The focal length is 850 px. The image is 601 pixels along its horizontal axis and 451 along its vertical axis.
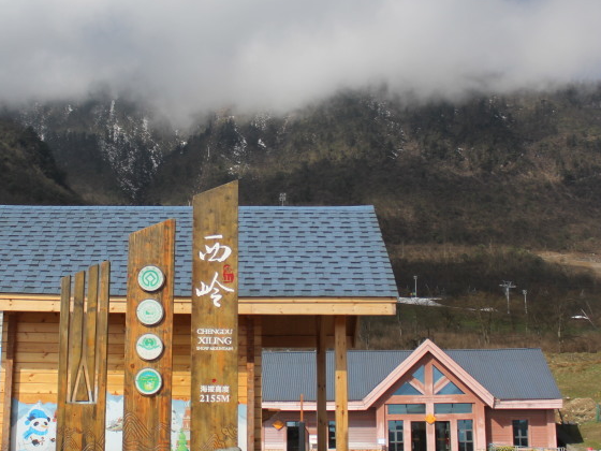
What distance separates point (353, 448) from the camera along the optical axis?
37.0 metres

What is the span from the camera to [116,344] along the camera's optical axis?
1448cm

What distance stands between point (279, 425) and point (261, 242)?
18.1 metres

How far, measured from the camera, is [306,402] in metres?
36.5

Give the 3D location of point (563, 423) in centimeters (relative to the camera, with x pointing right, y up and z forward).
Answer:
(1357, -1030, 4542)

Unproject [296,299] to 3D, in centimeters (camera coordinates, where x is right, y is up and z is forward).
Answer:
(-7, -119, 1369)

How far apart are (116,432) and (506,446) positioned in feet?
88.2

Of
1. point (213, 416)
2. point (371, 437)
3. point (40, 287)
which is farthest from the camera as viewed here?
point (371, 437)

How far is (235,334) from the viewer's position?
11502mm

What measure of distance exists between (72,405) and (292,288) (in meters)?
4.06

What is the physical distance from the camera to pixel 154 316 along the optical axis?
462 inches

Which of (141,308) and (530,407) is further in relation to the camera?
(530,407)

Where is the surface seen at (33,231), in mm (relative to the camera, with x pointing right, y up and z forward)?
(-4955, -113, 15333)

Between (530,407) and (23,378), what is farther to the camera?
(530,407)

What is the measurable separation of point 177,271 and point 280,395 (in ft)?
80.9

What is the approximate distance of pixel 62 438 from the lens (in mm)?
11461

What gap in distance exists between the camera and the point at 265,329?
16.0 metres

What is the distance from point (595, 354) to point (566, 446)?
3585 cm

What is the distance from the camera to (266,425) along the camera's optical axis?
3777 cm

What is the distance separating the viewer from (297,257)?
14581 millimetres

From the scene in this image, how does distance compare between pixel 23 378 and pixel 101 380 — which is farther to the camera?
pixel 23 378

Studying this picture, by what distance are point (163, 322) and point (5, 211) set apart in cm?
588

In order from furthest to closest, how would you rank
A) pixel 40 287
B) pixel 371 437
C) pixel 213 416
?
pixel 371 437 → pixel 40 287 → pixel 213 416
